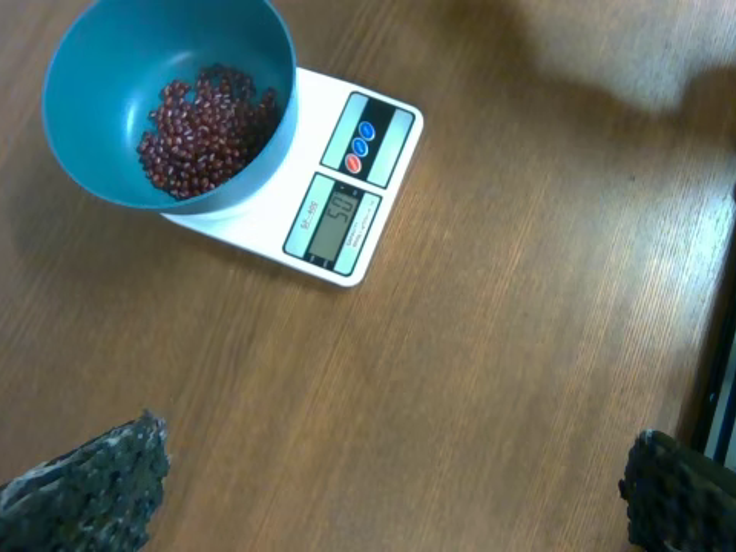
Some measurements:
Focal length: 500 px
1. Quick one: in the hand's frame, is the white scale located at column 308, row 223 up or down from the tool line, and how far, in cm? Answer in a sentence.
For the arm to point straight at the white scale located at column 308, row 223, its up/down shift in the gripper frame is 5.6 cm down.
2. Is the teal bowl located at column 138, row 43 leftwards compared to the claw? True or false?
true
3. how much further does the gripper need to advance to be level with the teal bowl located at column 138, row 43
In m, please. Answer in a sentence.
The forward offset of the teal bowl located at column 138, row 43 from the gripper's fingertips along the gripper's pointing direction is 0.328 m.
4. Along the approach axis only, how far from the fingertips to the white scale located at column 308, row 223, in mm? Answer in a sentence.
The forward offset of the white scale located at column 308, row 223 from the gripper's fingertips along the gripper's pointing direction is 283 mm.
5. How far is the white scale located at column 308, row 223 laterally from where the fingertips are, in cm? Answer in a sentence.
The left/right gap between the gripper fingers and the white scale located at column 308, row 223 measures 7.2 cm to the left.
